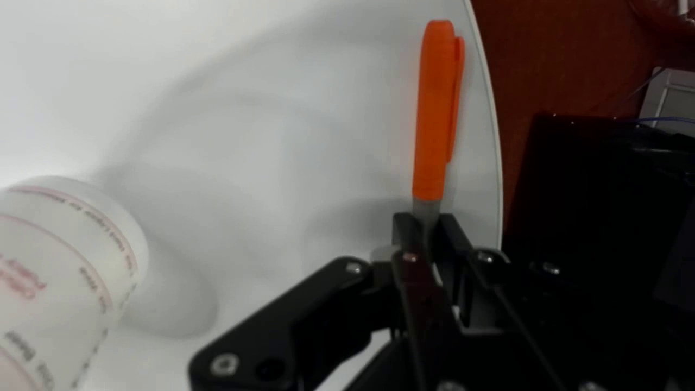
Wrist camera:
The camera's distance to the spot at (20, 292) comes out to 10.8cm.
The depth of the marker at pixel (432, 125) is 13.6cm.
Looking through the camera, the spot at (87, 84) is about 15.5cm away.
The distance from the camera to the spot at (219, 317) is 20.5cm.
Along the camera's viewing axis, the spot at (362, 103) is 16.2cm out.
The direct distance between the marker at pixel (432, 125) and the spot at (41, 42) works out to 14.7cm.
